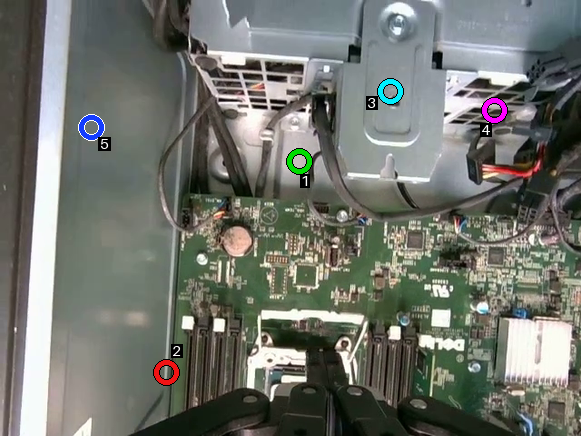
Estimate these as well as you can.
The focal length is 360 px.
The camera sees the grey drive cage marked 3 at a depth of 16.8 centimetres.
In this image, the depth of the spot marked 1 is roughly 26.6 centimetres.
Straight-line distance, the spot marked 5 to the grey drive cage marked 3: 13.0 centimetres.
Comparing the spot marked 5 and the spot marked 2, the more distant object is the spot marked 2.
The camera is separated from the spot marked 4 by 22.4 centimetres.
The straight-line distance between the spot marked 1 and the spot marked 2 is 17.5 centimetres.
